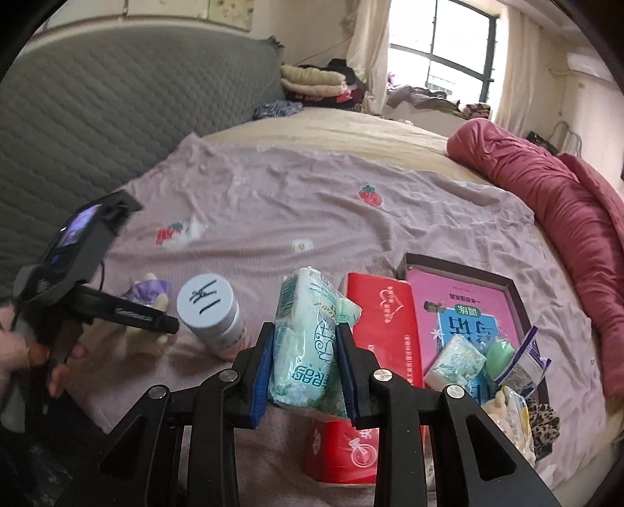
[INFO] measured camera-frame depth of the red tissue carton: 17 cm
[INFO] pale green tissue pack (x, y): (308, 343)
